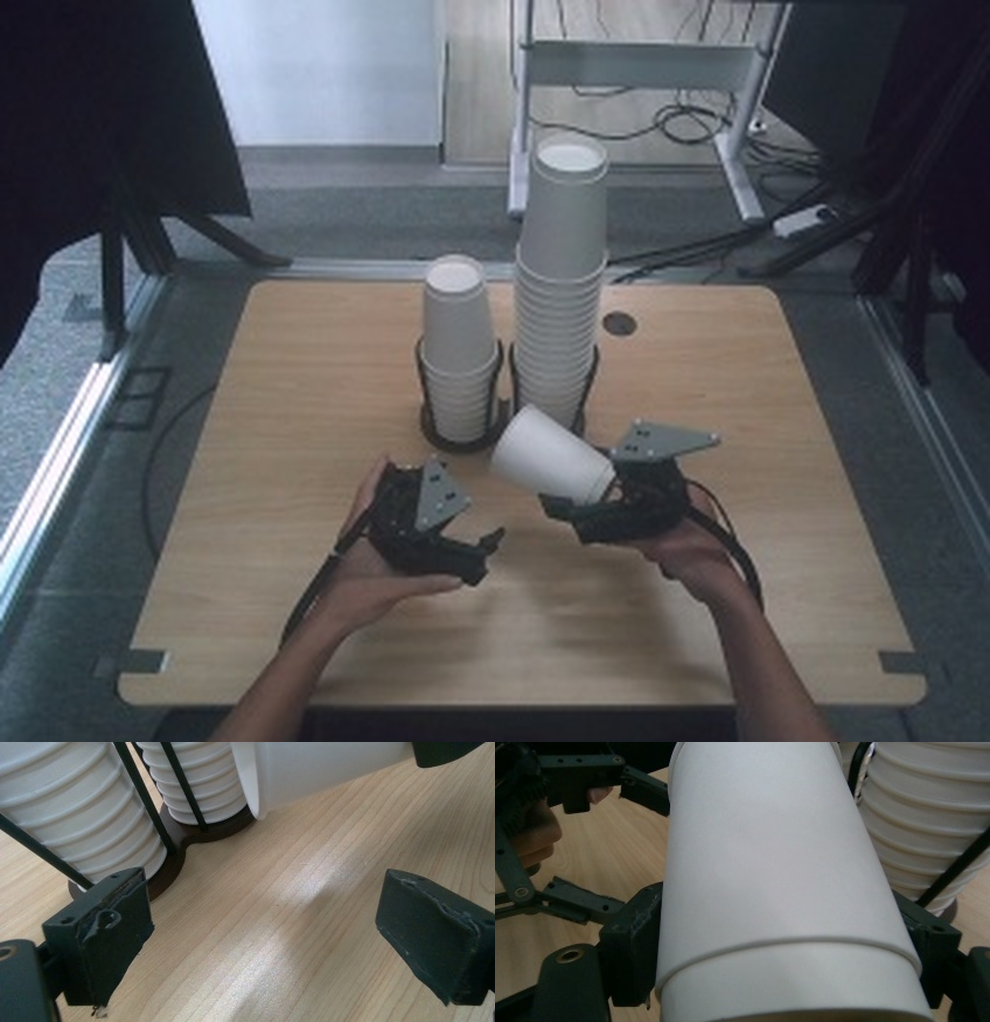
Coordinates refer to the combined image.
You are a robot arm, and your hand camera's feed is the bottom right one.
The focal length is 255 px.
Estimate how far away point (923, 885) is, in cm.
16.2
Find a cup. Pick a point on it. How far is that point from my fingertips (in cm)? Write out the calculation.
Where the fingertips would meet: at (762, 896), depth: about 11.2 cm
Cup: at (770, 876), depth: about 5.2 cm
Forward = object depth - fingertip depth = 5.2 - 11.2 = -6.0 cm
Right of the fingertips: about -0.3 cm
Down from the fingertips: about -0.8 cm
Straight-line distance = sqrt(forward^2 + right^2 + down^2) = sqrt((-6.0)^2 + (-0.3)^2 + (-0.8)^2) = 6.1 cm
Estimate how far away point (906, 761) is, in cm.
12.8
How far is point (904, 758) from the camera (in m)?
0.129
